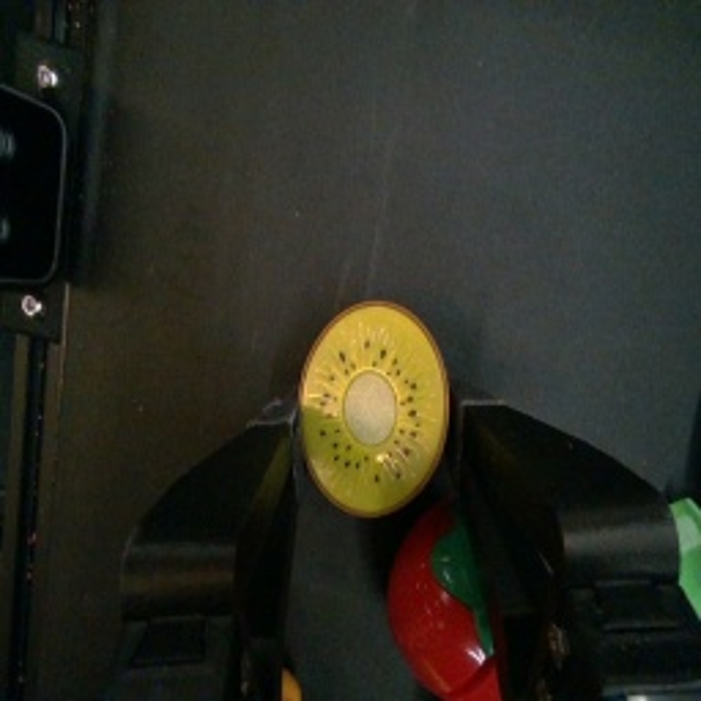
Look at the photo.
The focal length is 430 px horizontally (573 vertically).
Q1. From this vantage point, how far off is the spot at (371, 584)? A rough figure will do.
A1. Approx. 7 in.

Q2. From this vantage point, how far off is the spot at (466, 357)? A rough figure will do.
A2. Approx. 7 in.

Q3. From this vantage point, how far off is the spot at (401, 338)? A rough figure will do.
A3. Approx. 5 in.

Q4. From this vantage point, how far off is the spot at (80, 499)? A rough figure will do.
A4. Approx. 7 in.

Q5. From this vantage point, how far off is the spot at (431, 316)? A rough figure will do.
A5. Approx. 7 in.

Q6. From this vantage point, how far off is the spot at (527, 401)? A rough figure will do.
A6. Approx. 7 in.

